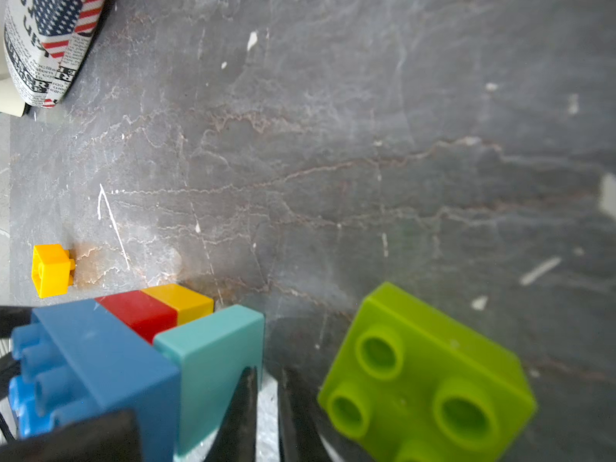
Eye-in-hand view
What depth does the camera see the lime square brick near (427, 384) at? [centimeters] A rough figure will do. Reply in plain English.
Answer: Maybe 6 centimetres.
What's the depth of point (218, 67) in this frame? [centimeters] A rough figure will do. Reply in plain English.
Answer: Close to 11 centimetres.
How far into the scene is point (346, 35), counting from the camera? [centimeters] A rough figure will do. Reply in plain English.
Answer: Roughly 8 centimetres from the viewpoint.
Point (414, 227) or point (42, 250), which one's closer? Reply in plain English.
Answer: Point (414, 227) is nearer.
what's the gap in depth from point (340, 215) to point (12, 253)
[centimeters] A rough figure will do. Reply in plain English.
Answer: Something like 25 centimetres.
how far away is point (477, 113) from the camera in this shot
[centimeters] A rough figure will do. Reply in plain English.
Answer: That's 7 centimetres.
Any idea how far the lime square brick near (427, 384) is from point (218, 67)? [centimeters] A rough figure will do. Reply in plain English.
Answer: It's about 12 centimetres.
